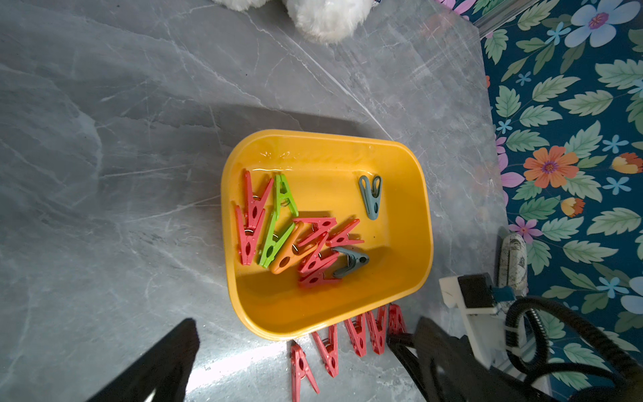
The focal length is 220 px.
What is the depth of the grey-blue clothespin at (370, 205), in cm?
28.7
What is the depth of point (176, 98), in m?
0.222
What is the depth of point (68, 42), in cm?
18.8
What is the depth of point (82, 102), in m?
0.187
